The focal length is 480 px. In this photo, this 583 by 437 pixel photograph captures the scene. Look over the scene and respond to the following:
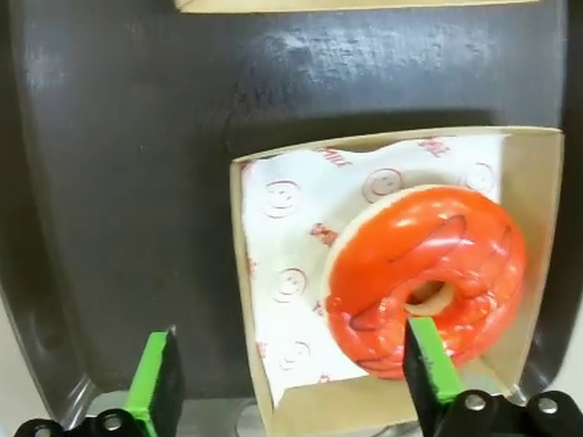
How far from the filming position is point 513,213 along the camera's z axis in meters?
0.204

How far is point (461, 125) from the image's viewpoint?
20.4 cm

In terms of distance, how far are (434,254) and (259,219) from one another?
0.244 feet

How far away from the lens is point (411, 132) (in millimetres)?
187

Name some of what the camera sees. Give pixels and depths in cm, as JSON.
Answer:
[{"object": "red-glazed donut", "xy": [426, 278], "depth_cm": 18.9}]

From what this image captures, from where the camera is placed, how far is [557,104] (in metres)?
0.203

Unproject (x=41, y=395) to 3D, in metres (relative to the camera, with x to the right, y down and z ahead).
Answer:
(-0.132, 0.095, 0.221)

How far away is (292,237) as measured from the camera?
8.24 inches

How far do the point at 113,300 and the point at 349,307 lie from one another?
0.117m

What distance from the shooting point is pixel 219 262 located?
0.222m

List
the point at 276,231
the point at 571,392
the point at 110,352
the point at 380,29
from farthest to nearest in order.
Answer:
the point at 571,392
the point at 110,352
the point at 276,231
the point at 380,29

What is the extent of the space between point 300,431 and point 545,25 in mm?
227

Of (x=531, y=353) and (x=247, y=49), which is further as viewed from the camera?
(x=531, y=353)

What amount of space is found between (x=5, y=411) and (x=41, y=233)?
143 millimetres

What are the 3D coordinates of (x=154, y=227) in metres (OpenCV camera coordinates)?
(-0.062, 0.005, 0.213)

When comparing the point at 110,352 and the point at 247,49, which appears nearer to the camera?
the point at 247,49

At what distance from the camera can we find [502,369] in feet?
0.767

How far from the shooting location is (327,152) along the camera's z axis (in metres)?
0.193
